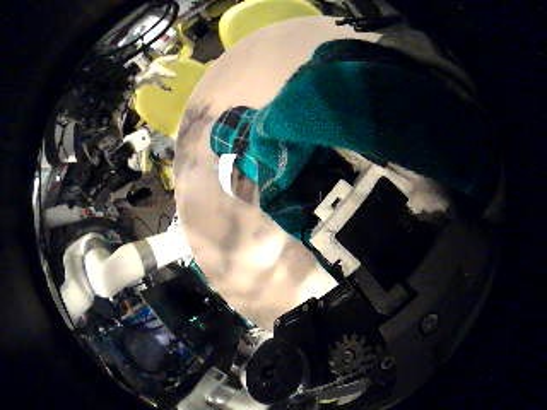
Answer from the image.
### The spot at x=253, y=255 or the spot at x=228, y=291, farther from camera?
It would be the spot at x=228, y=291.

### Can you tell how far the spot at x=182, y=209 is from the camera? (Unit: centimeters)
Around 26.3 cm.

### Is the spot at x=245, y=313 nearer than 51 cm to the camera or not? (yes/no)
Yes

### Looking at this photo, what's the depth of the spot at x=192, y=204? (Unit: centimeters)
The depth is 24.8 cm.

